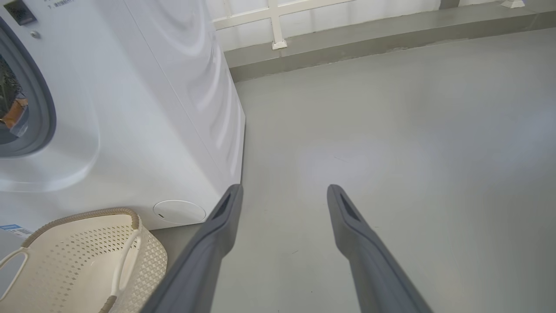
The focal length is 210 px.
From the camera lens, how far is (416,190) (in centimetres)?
41.8

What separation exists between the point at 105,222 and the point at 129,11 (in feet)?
1.270

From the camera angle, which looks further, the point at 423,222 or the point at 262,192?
the point at 262,192

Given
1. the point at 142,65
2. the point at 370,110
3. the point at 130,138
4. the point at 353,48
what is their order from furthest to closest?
1. the point at 353,48
2. the point at 370,110
3. the point at 130,138
4. the point at 142,65

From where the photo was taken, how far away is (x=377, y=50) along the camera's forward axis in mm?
847

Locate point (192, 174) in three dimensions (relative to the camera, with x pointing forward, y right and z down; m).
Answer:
(0.340, -0.140, 0.030)

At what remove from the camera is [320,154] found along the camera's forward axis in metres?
0.541

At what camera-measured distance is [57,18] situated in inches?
7.26

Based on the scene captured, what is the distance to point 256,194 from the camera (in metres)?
0.498

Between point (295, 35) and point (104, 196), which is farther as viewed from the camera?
point (295, 35)

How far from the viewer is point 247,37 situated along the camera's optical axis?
2.985 ft

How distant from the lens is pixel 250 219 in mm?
454

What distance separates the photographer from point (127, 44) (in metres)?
0.215

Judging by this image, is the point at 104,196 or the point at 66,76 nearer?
the point at 66,76

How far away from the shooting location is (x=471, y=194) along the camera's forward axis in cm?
38.4

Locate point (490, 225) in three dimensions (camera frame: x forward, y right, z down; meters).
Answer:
(0.341, 0.354, 0.117)

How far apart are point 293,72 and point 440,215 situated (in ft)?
2.392

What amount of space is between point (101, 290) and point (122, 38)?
500 mm

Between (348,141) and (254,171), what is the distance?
10.16 inches

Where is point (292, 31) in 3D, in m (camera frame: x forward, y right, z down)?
(0.924, 0.059, -0.547)

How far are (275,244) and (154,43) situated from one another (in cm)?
37.4

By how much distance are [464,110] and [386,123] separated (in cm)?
19.7

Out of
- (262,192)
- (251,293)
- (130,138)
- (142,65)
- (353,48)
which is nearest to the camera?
(142,65)
